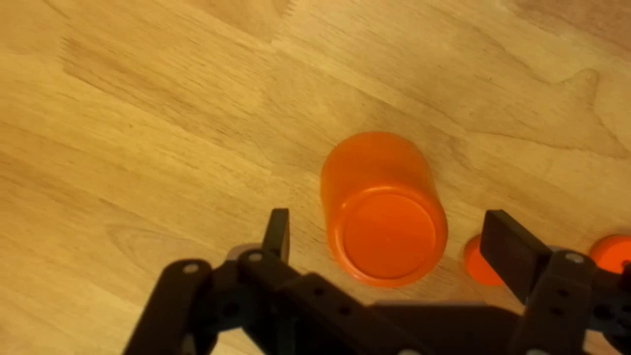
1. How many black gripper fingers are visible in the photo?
Two black gripper fingers are visible.
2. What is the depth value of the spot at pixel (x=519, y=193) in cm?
24.3 cm.
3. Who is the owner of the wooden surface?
The photo cannot show this.
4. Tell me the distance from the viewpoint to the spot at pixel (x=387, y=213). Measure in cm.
16.0 cm.
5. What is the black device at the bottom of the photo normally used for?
It is normally used for grasping and holding objects.
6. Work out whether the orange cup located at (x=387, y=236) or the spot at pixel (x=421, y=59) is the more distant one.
The spot at pixel (x=421, y=59).
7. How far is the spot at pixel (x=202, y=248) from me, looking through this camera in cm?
27.5 cm.
